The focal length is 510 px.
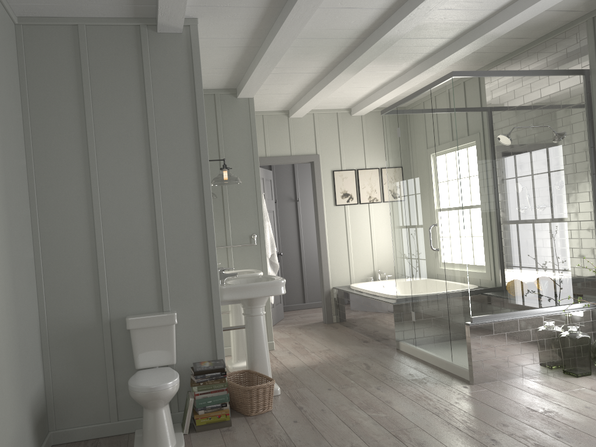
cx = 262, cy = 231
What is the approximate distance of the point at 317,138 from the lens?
6.67 m

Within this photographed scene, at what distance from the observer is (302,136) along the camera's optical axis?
6640 mm

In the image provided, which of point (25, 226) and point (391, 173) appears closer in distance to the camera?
point (25, 226)

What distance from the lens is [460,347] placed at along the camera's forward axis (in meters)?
4.07

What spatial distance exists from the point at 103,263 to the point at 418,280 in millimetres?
2750

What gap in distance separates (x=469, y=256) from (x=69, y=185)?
2.92 meters

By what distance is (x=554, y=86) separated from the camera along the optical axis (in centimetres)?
408

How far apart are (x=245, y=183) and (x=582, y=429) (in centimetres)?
359

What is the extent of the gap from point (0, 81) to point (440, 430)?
3.24 m

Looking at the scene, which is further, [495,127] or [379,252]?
[379,252]

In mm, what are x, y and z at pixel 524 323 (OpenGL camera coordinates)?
(2008, -708, -3942)

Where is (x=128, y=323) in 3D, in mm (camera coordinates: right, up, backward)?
(-865, -593, -3327)

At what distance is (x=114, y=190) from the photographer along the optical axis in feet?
11.3

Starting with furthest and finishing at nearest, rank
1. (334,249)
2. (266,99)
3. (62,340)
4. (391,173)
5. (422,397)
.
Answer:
(334,249) → (266,99) → (391,173) → (422,397) → (62,340)

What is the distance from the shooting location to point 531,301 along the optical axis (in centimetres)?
401

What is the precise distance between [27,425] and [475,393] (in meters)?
2.94

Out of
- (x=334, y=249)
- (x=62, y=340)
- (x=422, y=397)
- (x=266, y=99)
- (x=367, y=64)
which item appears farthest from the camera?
(x=334, y=249)

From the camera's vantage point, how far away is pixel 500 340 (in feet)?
12.8

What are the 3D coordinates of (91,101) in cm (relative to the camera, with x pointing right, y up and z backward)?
(-113, 86, -341)

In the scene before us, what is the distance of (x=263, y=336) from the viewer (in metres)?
4.01

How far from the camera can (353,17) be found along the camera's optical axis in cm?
376

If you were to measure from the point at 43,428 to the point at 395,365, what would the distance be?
9.34 feet

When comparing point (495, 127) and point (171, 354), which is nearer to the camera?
point (171, 354)
